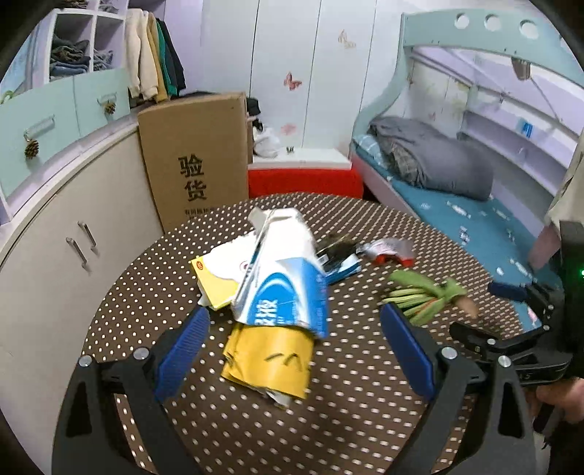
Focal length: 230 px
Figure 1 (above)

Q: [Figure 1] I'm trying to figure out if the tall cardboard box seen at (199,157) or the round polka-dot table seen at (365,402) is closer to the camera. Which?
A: The round polka-dot table.
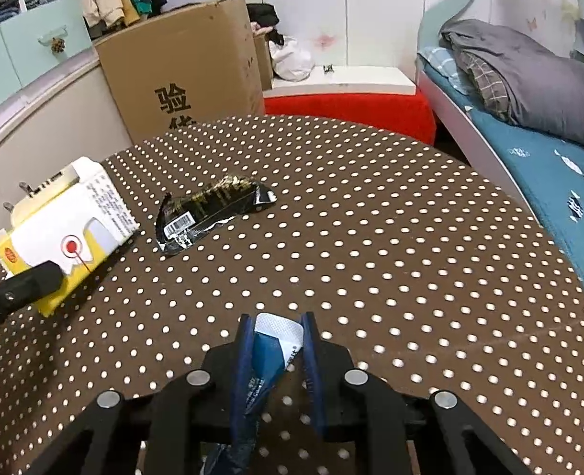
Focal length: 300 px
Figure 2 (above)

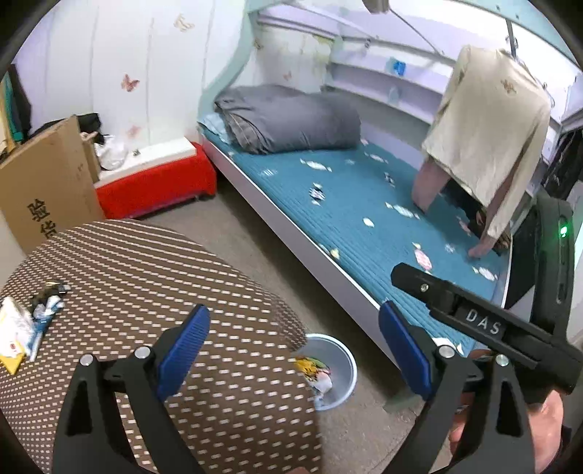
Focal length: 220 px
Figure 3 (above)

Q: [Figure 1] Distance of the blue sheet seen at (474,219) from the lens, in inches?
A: Roughly 38.6 inches.
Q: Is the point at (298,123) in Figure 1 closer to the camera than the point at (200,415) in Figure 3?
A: No.
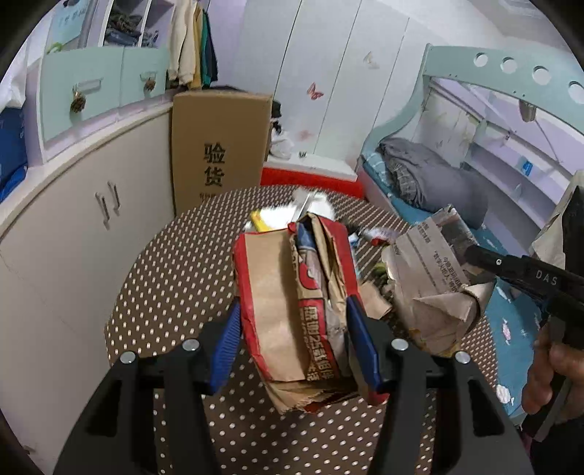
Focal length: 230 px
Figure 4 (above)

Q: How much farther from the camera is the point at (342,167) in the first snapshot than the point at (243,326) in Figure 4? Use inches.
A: 51.3 inches.
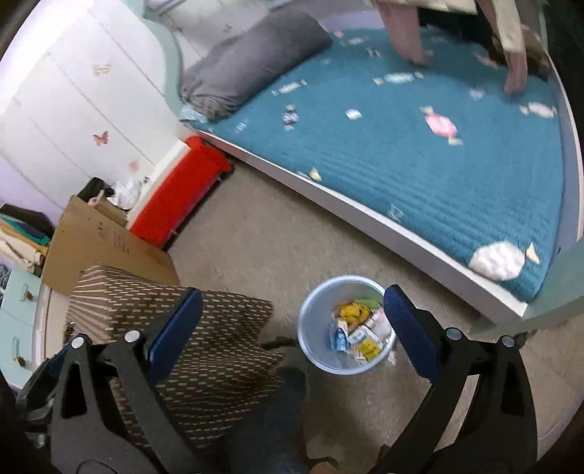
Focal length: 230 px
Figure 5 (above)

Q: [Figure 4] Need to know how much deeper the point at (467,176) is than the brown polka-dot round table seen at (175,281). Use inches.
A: Roughly 41.1 inches.
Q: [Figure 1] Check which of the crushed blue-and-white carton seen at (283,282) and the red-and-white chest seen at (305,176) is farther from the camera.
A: The red-and-white chest.
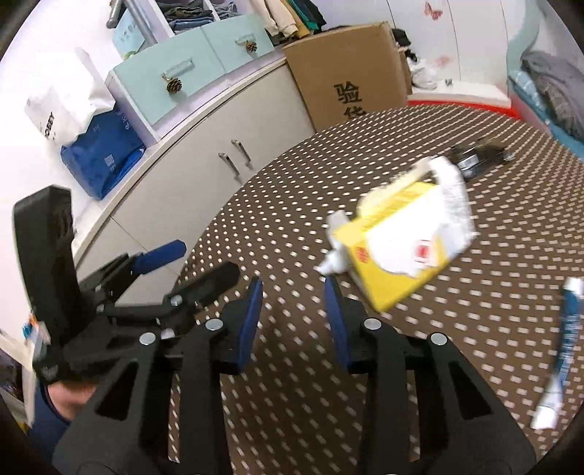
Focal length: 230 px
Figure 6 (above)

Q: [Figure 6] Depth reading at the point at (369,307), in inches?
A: Roughly 5.5 inches.
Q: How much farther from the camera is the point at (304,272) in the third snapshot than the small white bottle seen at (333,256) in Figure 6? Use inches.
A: 40.1 inches.
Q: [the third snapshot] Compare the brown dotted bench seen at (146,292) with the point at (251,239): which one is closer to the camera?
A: The brown dotted bench seen at (146,292).
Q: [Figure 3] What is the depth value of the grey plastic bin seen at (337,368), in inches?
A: Roughly 27.7 inches.
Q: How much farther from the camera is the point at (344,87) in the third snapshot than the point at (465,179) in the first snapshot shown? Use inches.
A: 19.6 inches.
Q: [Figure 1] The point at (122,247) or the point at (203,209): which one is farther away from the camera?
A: The point at (203,209).
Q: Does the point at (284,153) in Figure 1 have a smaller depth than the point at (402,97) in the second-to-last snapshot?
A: No.
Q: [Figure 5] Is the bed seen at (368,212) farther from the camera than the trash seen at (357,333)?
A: No.
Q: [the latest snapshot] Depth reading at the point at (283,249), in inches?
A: Roughly 8.0 inches.
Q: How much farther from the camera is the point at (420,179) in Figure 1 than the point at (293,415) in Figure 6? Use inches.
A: 38.7 inches.
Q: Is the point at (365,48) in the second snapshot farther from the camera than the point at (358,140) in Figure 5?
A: Yes.
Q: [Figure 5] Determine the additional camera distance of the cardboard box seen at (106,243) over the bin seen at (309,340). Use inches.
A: Roughly 12.4 inches.
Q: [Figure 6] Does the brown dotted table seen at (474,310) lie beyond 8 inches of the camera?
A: No.
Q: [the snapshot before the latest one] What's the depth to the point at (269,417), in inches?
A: Roughly 11.0 inches.
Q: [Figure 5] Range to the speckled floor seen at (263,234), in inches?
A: Roughly 44.5 inches.
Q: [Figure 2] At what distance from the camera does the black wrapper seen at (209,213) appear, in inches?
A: Roughly 7.5 inches.
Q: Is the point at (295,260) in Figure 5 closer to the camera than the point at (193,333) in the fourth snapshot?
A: No.
